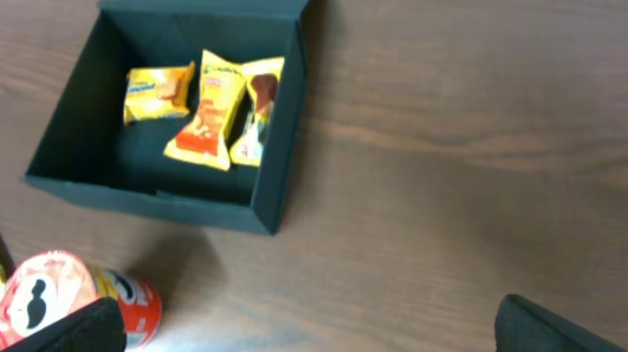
camera range to the spot at pixel (x=70, y=141): 34.2cm.
the spot at pixel (x=117, y=124) to the spot at pixel (x=24, y=79) straight line: 15.3cm.
more distant of the spot at pixel (x=63, y=177) / the spot at pixel (x=117, y=124): The spot at pixel (x=117, y=124).
